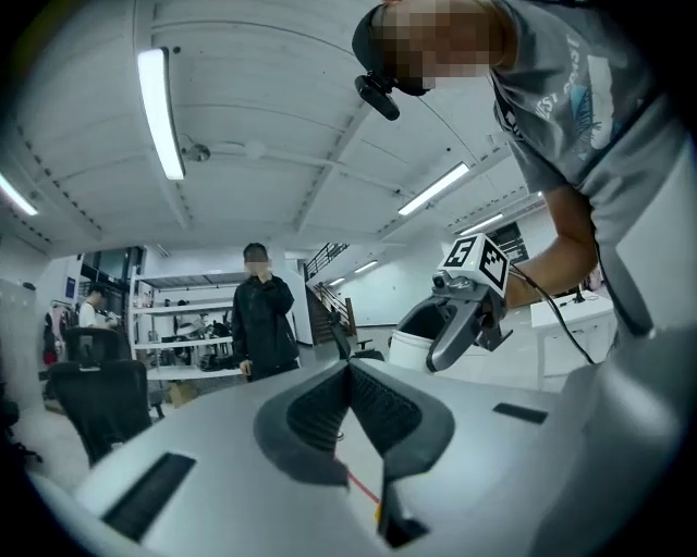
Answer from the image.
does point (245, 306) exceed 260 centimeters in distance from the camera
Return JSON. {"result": false}
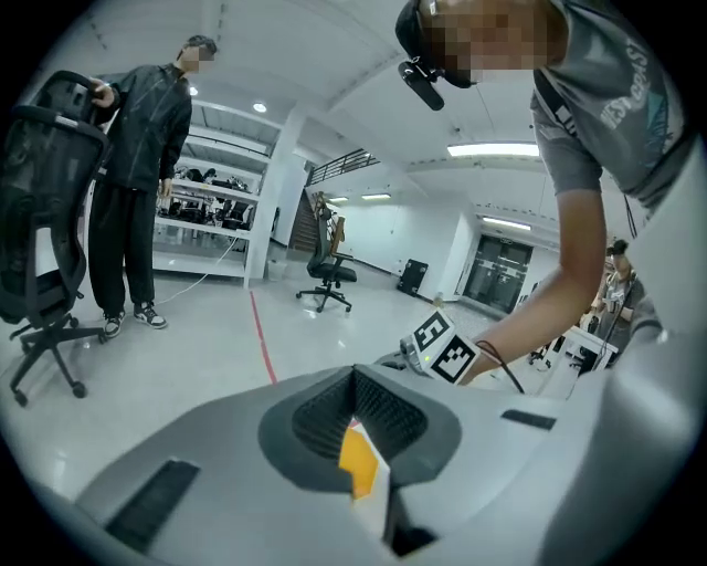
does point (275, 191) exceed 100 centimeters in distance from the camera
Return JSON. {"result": true}
